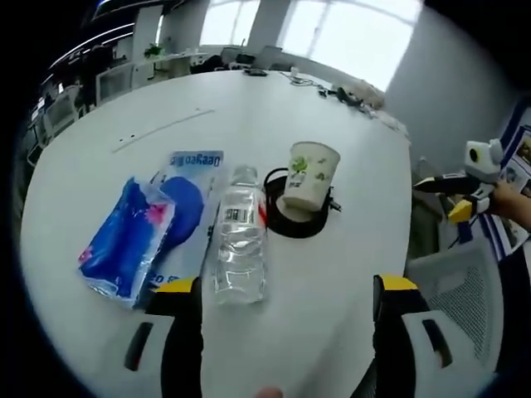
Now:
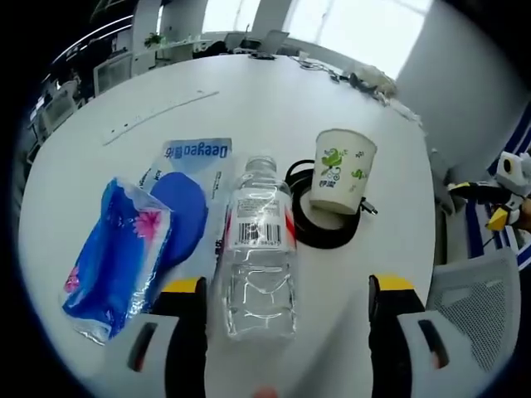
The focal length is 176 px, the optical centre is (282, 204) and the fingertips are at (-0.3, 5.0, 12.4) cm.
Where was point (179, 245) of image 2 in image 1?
[180, 229]
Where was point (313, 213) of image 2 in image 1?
[287, 209]
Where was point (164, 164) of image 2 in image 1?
[169, 170]
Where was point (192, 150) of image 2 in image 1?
[191, 160]
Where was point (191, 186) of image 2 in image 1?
[190, 188]
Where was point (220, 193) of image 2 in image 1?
[213, 194]
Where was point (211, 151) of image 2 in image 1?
[207, 161]
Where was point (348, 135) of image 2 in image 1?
[314, 146]
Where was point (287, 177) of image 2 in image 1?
[266, 181]
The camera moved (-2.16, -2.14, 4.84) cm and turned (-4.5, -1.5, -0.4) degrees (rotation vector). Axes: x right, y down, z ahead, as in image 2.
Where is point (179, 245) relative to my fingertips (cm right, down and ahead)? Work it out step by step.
Match in image 1: (180, 229)
Lens distortion: noticeable, but triangulation still works here
Corrected for the turn = (180, 229) rotated by (4.5, 1.5, 0.4) degrees = (187, 214)
Disparity in y = 214 − 245 = -31 px
Pixels from centre = 214 − 204 = 10 px
Depth = (focal length × move down − pixels from centre × move ahead) ÷ disparity = (176 × (-2.14) − 10 × 4.84) ÷ (-31) = (-376.64 − 48.4) ÷ (-31) = -425.04 ÷ (-31) = 13.7 cm
Right of the camera ≈ -9.4 cm
Down from the camera ≈ 3.7 cm
Offset = (right, down, depth) − fingertips = (-9.4, 3.7, 13.7) − (-0.3, 5.0, 12.4) = (-9.1, -1.3, 1.3) cm
Would closing now pinch that exact spot? no
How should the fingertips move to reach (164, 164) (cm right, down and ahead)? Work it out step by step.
Match in image 1: (169, 170)
Lens distortion: too large to triangulate
Depth by eye ≈ 17.9 cm
Right of the camera ≈ -14.7 cm
Down from the camera ≈ -4.9 cm
Offset = (right, down, depth) − fingertips = (-14.7, -4.9, 17.9) − (-0.3, 5.0, 12.4) = (-14.4, -9.9, 5.5) cm
Would closing now pinch that exact spot? no
